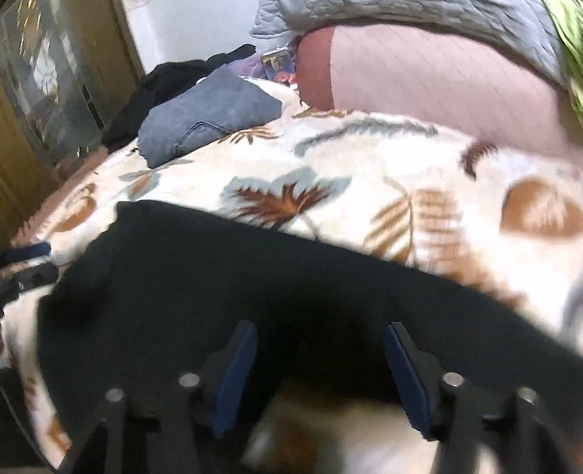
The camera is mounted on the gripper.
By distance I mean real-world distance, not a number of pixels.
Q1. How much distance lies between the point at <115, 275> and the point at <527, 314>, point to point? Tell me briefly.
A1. My estimate is 39.1 centimeters.

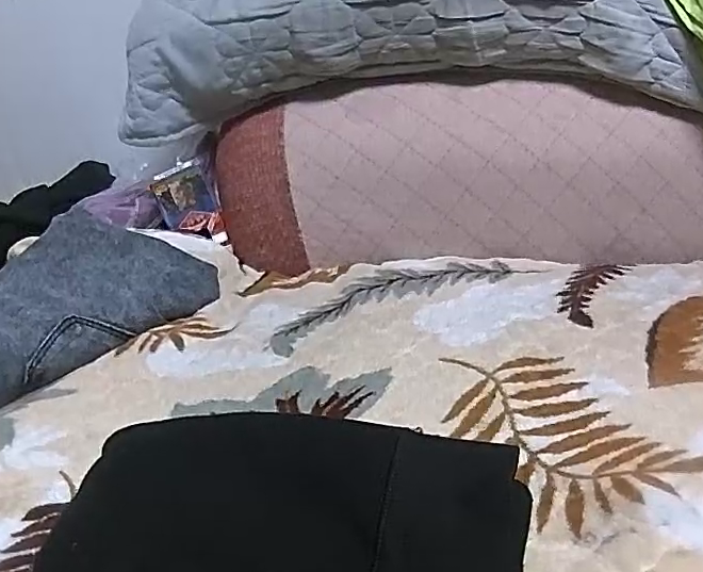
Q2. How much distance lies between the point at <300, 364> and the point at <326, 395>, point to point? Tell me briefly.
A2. My estimate is 4.8 centimeters.

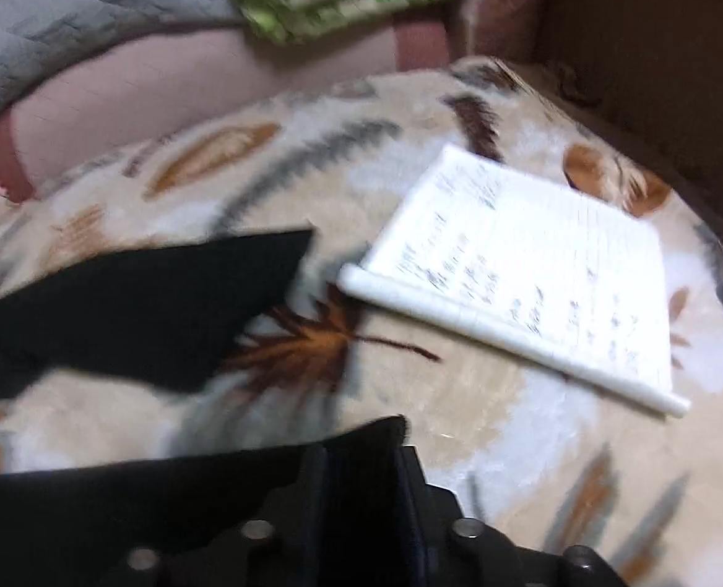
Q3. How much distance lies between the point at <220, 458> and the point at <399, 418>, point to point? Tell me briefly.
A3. My estimate is 8.1 centimeters.

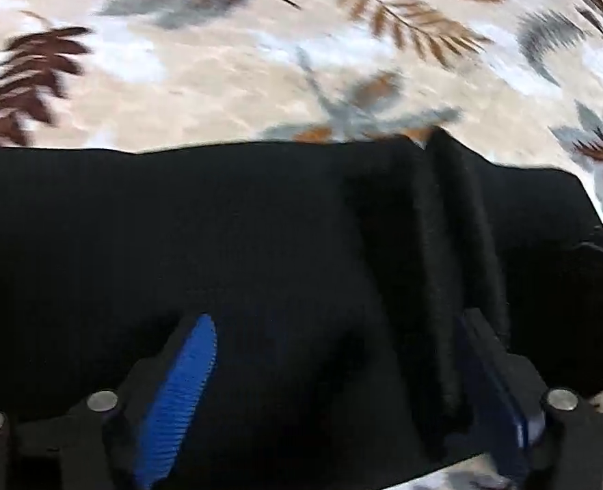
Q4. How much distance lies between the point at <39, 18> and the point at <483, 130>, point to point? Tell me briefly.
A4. My estimate is 31.8 centimeters.

